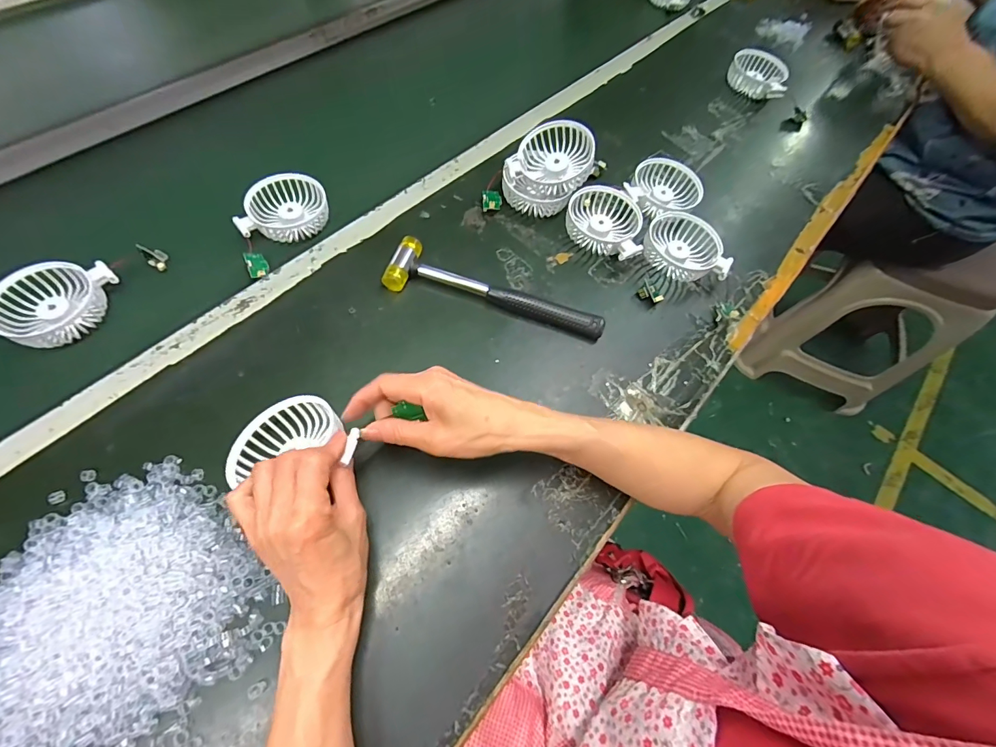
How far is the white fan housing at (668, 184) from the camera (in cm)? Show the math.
Opposite edges: (647, 158), (688, 210)
Actual span ≈ 8.9 cm
Span in pixels = √((688 − 647)² + (210 − 158)²) = 66 px
Focal length ≈ 420 px
Distance = focal length × actual span / span in pixels = 420 × 8.9 / 66 = 56.6 cm
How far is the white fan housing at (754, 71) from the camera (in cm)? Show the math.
Opposite edges: (726, 74), (789, 74)
Actual span ≈ 10.6 cm
Span in pixels = 789 − 726 = 63 px
Distance = focal length × actual span / span in pixels = 420 × 10.6 / 63 = 70.7 cm
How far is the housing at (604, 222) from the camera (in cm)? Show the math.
Opposite edges: (565, 222), (642, 222)
Actual span ≈ 9.7 cm
Span in pixels = 642 − 565 = 77 px
Distance = focal length × actual span / span in pixels = 420 × 9.7 / 77 = 52.9 cm
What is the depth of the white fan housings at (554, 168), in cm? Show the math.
Opposite edges: (548, 121), (548, 217)
Actual span ≈ 11.8 cm
Span in pixels = 217 − 121 = 96 px
Distance = focal length × actual span / span in pixels = 420 × 11.8 / 96 = 51.6 cm
